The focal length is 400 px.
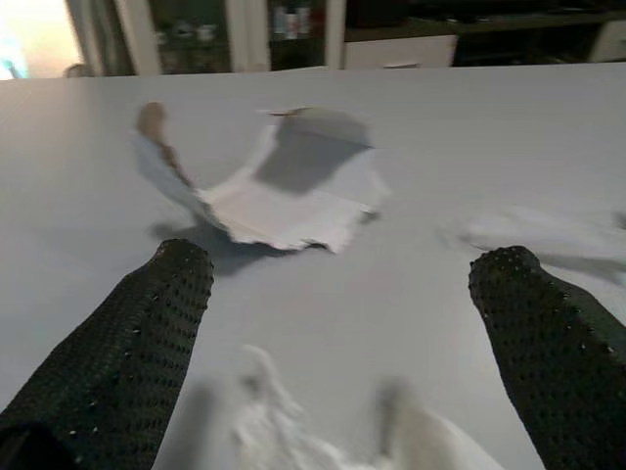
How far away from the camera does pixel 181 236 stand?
0.845 feet

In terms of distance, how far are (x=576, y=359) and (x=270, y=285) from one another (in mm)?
172

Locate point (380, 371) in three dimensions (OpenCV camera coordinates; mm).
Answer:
(29, 63, 176)

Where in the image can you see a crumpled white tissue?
(277, 436)

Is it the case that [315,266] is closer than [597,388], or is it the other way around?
[597,388]

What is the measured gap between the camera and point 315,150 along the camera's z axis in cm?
29.7

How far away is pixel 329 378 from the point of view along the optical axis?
172 mm

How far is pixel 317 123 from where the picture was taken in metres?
0.28

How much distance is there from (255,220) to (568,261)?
0.660 ft

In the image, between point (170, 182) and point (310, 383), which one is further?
point (170, 182)

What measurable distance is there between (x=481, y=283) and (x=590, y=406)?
40 mm

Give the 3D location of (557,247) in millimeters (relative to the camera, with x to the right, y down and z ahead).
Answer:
(149, 10, 242)

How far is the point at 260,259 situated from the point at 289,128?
0.351ft

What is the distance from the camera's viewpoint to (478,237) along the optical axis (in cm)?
25.7

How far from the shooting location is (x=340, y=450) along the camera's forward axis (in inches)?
5.69

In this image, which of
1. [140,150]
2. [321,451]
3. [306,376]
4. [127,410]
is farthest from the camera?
[140,150]

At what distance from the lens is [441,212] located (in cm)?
28.9

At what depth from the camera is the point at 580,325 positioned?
6.7 cm
